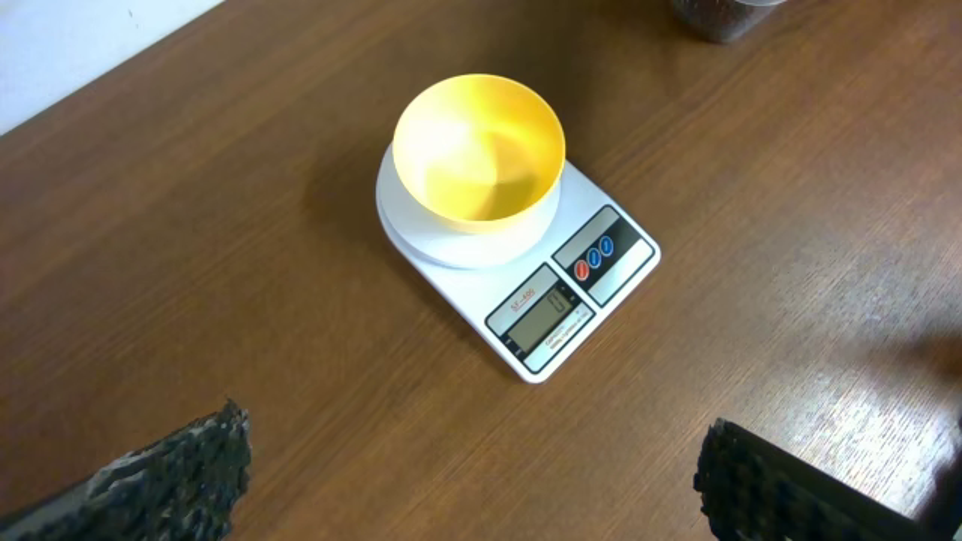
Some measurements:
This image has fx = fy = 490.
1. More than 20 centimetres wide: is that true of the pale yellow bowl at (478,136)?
no
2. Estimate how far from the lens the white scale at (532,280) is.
37.4 centimetres
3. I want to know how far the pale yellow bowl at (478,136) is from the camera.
39.0 centimetres
